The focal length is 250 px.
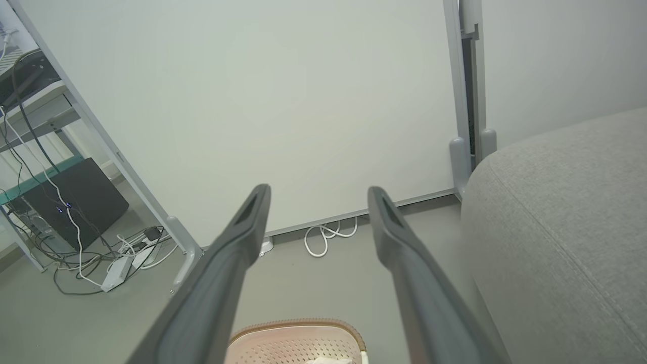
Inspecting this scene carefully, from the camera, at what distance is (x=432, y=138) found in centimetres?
66.8

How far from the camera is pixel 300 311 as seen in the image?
25.99 inches

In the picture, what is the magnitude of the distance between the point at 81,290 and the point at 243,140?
46.88 inches

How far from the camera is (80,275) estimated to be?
1.231m

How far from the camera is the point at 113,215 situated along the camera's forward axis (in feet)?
5.824

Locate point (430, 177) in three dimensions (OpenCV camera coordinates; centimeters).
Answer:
(32.1, -1.0, 72.6)

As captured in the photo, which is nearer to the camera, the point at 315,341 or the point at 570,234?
the point at 570,234

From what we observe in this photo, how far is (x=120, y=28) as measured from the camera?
0.576 metres

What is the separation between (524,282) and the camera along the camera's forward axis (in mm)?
265

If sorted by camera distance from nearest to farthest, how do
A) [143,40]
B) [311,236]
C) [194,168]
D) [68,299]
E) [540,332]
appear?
[540,332] → [143,40] → [194,168] → [311,236] → [68,299]

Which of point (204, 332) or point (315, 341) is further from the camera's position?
point (315, 341)

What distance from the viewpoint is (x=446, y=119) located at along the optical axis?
63.9 cm

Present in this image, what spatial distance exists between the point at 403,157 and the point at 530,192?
0.415m

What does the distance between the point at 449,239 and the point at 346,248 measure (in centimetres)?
30.2

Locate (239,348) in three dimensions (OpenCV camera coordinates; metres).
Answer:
(-0.165, 0.337, 0.486)

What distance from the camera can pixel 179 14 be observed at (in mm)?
555

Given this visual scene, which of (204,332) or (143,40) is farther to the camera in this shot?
(143,40)

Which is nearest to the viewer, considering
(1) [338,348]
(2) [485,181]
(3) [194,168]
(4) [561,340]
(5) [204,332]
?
(5) [204,332]

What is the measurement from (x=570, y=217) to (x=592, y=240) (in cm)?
3.3

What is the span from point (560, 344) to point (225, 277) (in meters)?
0.308

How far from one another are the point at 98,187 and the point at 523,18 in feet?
7.877

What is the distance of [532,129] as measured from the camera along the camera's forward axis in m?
0.635

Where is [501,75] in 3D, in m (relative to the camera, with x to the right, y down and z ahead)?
(0.432, -0.252, 0.577)
